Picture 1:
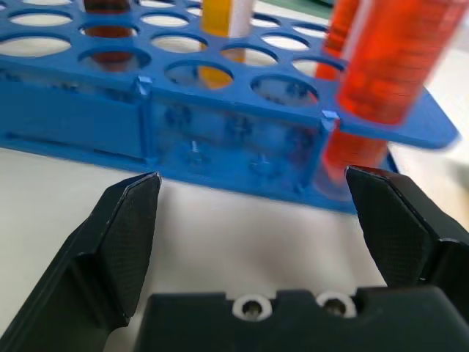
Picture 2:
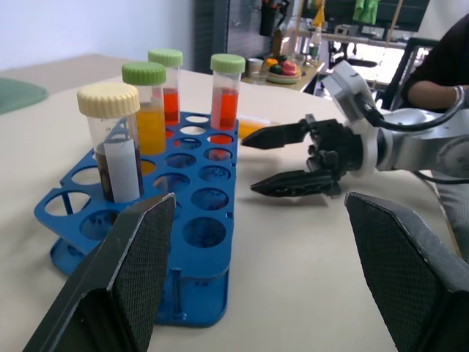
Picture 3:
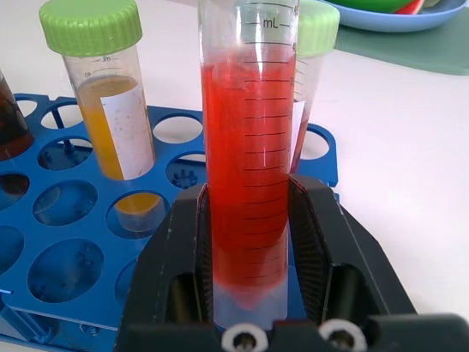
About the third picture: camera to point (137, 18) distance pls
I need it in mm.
124 mm
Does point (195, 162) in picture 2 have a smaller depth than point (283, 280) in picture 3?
no
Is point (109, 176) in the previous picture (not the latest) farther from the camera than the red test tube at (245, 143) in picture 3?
yes
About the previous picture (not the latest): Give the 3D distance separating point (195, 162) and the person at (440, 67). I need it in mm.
986 mm
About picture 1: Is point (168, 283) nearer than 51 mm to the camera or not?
no
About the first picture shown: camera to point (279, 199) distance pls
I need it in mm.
136 mm
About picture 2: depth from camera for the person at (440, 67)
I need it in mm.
891 mm
